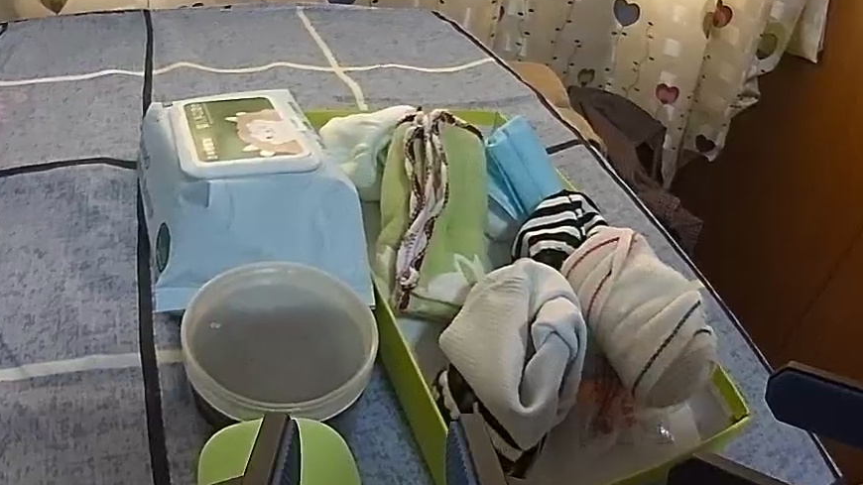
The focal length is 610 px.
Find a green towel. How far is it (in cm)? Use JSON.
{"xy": [450, 259], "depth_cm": 29.1}
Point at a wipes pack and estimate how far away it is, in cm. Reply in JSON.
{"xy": [241, 182], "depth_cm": 25.3}
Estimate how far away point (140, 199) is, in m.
0.34
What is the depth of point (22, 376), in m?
0.24
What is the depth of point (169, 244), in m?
0.27
